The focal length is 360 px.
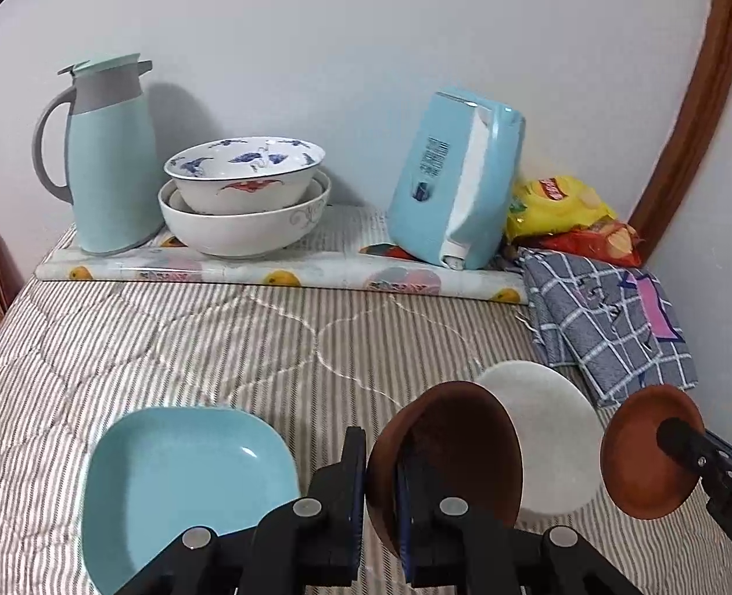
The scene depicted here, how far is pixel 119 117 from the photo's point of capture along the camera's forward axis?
0.28 m

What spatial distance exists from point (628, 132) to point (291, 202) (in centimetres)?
55.9

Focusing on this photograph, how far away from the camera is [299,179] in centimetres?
33.8

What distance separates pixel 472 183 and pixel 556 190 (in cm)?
21.6

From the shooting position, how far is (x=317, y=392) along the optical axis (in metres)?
0.28

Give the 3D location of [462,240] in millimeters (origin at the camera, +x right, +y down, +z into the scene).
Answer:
(101, -62, 364)

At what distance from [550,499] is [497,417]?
0.15 m

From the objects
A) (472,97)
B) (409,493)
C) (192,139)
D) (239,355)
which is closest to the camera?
(409,493)

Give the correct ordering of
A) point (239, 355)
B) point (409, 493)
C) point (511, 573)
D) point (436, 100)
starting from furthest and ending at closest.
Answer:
point (436, 100) > point (239, 355) > point (409, 493) > point (511, 573)

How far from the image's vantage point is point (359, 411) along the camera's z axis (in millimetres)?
269

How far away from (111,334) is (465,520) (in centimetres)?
34.5

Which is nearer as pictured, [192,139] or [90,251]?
[90,251]

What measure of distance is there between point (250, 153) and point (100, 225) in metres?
0.21

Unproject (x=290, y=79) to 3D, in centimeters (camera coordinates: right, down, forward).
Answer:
(-9.6, -28.4, 39.0)

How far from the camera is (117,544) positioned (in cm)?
14.2

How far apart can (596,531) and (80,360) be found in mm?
489

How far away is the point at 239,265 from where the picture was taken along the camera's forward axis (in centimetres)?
34.7

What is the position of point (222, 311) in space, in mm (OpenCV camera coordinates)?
(-137, 10, 324)

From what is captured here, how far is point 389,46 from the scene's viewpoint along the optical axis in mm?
373

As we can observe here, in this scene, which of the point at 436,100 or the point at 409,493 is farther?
the point at 436,100

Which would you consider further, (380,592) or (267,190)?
(267,190)

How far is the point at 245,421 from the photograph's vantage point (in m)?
0.21

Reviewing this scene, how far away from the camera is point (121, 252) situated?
1.194 feet
